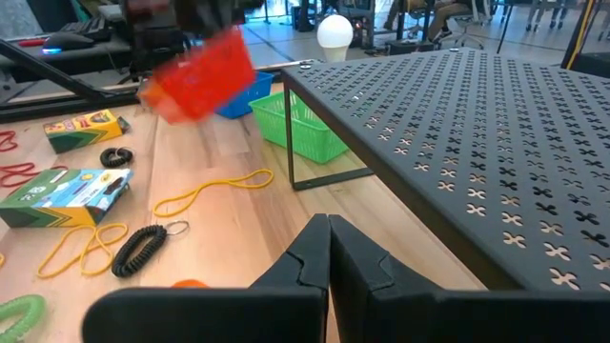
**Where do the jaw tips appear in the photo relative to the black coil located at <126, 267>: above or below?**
In the photo, the jaw tips are above the black coil located at <126, 267>.

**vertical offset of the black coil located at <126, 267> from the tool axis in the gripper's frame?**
The gripper should go 11.3 centimeters down.

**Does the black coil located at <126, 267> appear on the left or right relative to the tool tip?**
The black coil located at <126, 267>? left.

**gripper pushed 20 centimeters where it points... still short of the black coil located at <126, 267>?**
No.

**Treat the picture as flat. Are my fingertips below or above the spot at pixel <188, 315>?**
The fingertips appear above the spot at pixel <188, 315> in the picture.

